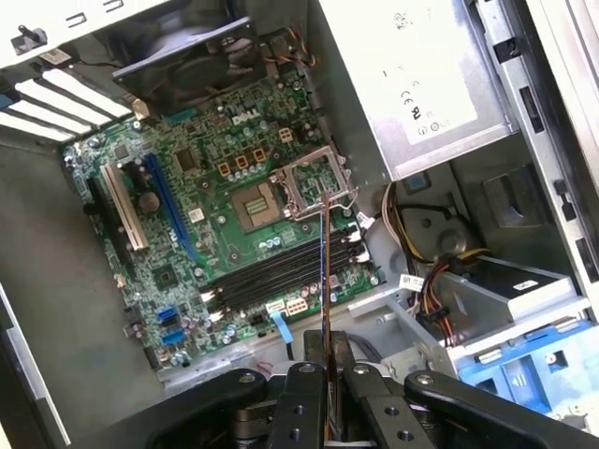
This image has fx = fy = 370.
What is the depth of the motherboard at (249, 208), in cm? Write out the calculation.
Real size ≈ 24.9 cm
Endpoints: (108, 259), (349, 173)
Apparent size = √((349 − 108)² + (259 − 173)²) = 256 px
Depth = focal length × real size / apparent size = 370 × 24.9 / 256 = 36.0 cm
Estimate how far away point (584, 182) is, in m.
0.203
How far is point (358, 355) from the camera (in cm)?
37.3
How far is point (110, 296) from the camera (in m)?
0.352
